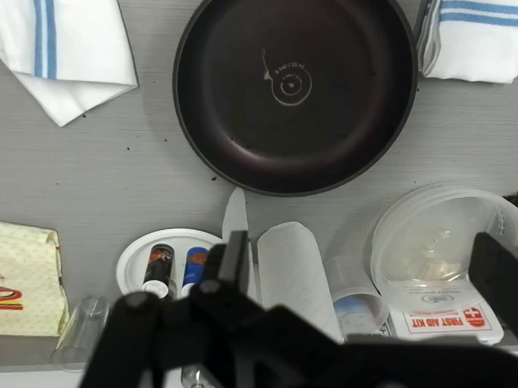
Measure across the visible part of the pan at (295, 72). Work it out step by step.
True span ≈ 30.1 cm
Edge pixels: (174, 98), (413, 98)
Span in pixels = 413 − 174 = 239 px
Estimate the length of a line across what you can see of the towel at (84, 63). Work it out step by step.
True span ≈ 15.7 cm
Edge pixels: (4, 63), (133, 63)
Span in pixels = 133 − 4 = 129 px
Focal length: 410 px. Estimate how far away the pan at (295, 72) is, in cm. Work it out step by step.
Depth = focal length × true span / span in pixels = 410 × 30.1 / 239 = 51.6 cm
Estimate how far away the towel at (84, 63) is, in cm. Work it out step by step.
Depth = focal length × true span / span in pixels = 410 × 15.7 / 129 = 49.9 cm
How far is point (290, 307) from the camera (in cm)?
53.2
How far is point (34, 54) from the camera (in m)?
0.48
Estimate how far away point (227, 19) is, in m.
0.49
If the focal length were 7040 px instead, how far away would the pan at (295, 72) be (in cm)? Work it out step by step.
Depth = focal length × true span / span in pixels = 7040 × 30.1 / 239 = 886.6 cm
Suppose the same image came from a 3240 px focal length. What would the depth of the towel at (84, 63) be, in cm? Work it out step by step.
Depth = focal length × true span / span in pixels = 3240 × 15.7 / 129 = 394.3 cm
